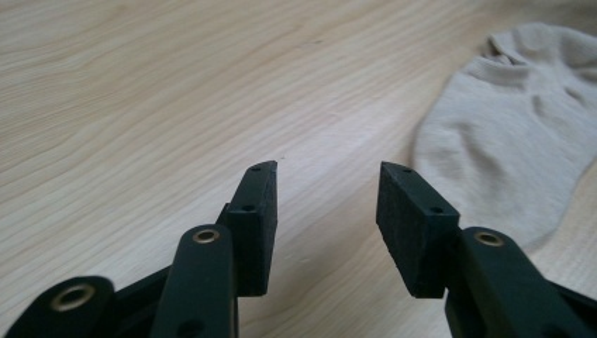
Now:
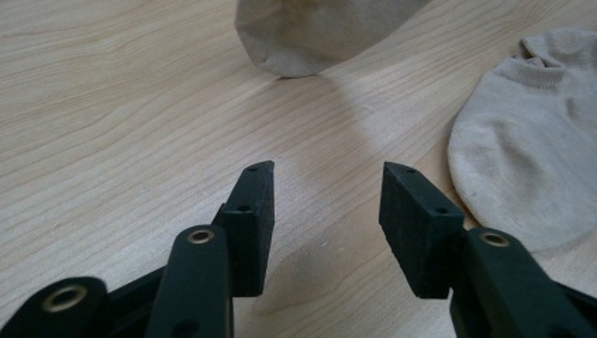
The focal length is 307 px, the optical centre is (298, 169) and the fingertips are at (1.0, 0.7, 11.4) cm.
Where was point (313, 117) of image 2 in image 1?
[279, 127]
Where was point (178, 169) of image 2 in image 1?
[145, 186]
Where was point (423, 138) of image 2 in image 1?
[390, 143]
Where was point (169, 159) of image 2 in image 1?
[136, 177]
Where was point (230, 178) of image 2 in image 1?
[197, 192]
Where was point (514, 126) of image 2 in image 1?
[478, 127]
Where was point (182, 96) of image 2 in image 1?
[148, 112]
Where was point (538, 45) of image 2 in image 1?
[505, 42]
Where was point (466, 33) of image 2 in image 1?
[437, 31]
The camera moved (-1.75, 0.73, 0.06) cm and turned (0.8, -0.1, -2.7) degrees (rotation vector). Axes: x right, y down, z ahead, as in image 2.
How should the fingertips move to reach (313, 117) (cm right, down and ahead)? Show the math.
In image 1: (279, 127)
Lens distortion: small
Without the rotation = (279, 127) rotated by (-0.8, 0.1, 2.7) degrees = (281, 131)
Disparity in x = 281 - 313 = -32 px
Pixels from centre = 281 - 298 = -17 px
Depth = (focal length * move right - pixels from centre * move ahead) / disparity = (307 * (-1.75) - (-17) * 0.06) / (-32) = (-537.25 - (-1.02)) / (-32) = -536.23 / (-32) = 16.8 cm
Right of the camera = (x - centre x) * depth / focal length = (313 - 298) * 16.8 / 307 = 0.8 cm
Down from the camera = (y - centre y) * depth / focal length = (117 - 169) * 16.8 / 307 = -2.8 cm
Offset = (right, down, depth) - fingertips = (0.8, -2.8, 16.8) - (1.0, 0.7, 11.4) = (-0.2, -3.5, 5.4) cm
Between the fingers? no
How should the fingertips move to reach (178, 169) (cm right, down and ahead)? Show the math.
In image 1: (145, 186)
Lens distortion: small
Without the rotation = (145, 186) rotated by (-0.8, 0.1, 2.7) degrees = (145, 183)
Disparity in x = 145 - 178 = -33 px
Pixels from centre = 145 - 298 = -153 px
Depth = (focal length * move right - pixels from centre * move ahead) / disparity = (307 * (-1.75) - (-153) * 0.06) / (-33) = (-537.25 - (-9.18)) / (-33) = -528.07 / (-33) = 16.0 cm
Right of the camera = (x - centre x) * depth / focal length = (178 - 298) * 16.0 / 307 = -6.3 cm
Down from the camera = (y - centre y) * depth / focal length = (169 - 169) * 16.0 / 307 = 0.0 cm
Offset = (right, down, depth) - fingertips = (-6.3, 0.0, 16.0) - (1.0, 0.7, 11.4) = (-7.3, -0.7, 4.6) cm
Between the fingers? no
